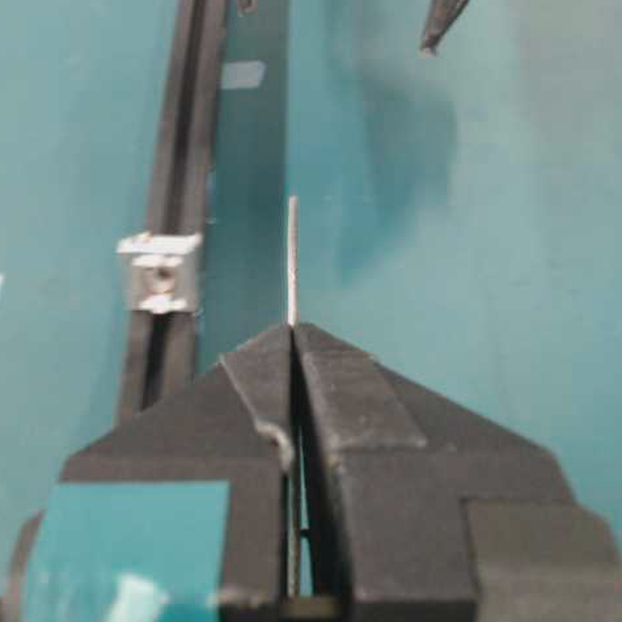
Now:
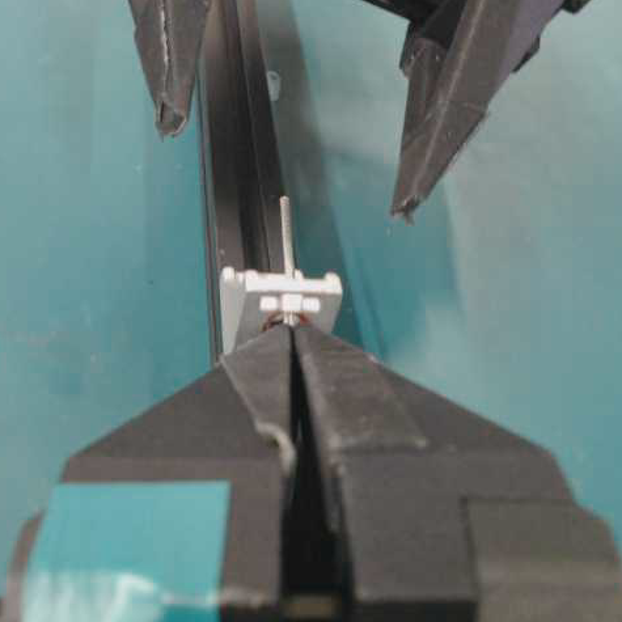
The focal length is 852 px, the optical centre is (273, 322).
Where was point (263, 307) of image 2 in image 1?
[136, 262]
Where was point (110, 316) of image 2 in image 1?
[91, 266]
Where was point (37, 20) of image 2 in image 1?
[74, 25]
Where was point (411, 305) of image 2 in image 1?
[336, 259]
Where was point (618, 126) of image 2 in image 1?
[581, 94]
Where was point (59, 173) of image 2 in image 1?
[71, 154]
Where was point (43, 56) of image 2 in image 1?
[74, 57]
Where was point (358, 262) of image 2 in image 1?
[299, 223]
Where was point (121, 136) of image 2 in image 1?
[124, 122]
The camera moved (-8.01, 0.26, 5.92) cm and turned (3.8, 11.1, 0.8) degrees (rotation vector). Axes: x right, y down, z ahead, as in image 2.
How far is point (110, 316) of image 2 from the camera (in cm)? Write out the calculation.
In image 1: (91, 266)
Lens distortion: small
Corrected for the turn = (91, 266) rotated by (-3.8, -11.1, -0.8) degrees = (-91, 325)
Parallax in x = -91 - 110 = -201 px
Pixels from centre = -91 - 273 = -364 px
Depth = (focal length × move right - pixels from centre × move ahead) / parallax = (852 × (-8.01) - (-364) × 5.92) / (-201) = (-6824.52 - (-2154.88)) / (-201) = -4669.64 / (-201) = 23.2 cm
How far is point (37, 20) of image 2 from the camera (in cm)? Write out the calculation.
In image 1: (74, 25)
Lens distortion: small
Corrected for the turn = (74, 25) rotated by (-3.8, -11.1, -0.8) degrees = (-108, 74)
Parallax in x = -108 - 37 = -145 px
Pixels from centre = -108 - 273 = -381 px
Depth = (focal length × move right - pixels from centre × move ahead) / parallax = (852 × (-8.01) - (-381) × 5.92) / (-145) = (-6824.52 - (-2255.52)) / (-145) = -4569 / (-145) = 31.5 cm
